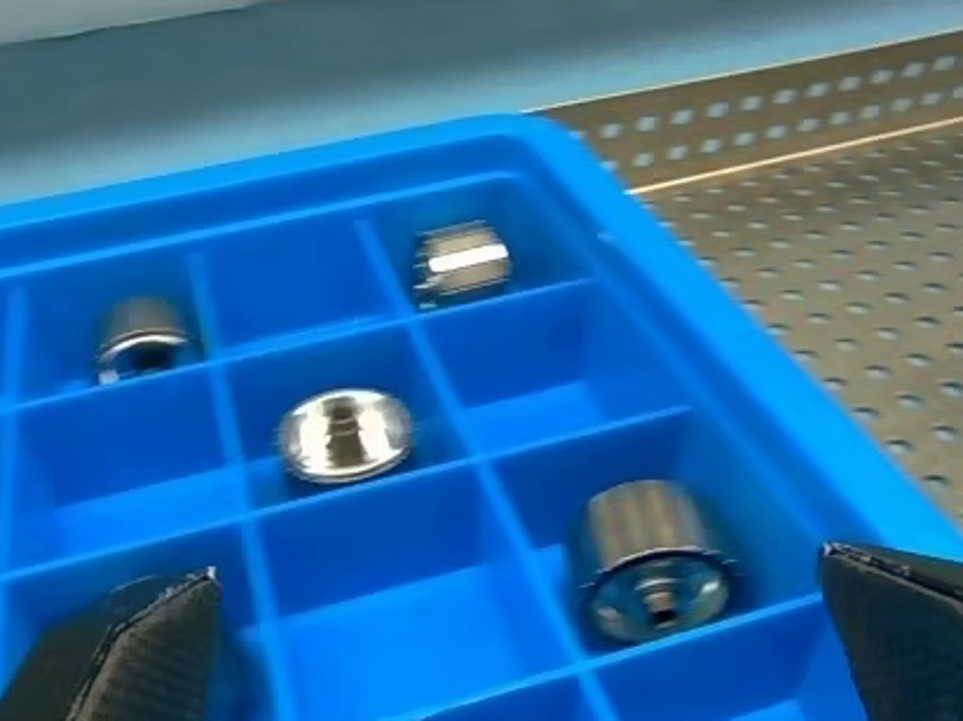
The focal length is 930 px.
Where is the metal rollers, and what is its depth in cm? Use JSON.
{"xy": [345, 434], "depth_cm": 22.4}
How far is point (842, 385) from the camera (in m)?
0.281
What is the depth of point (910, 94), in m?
0.376
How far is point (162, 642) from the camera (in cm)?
8.6
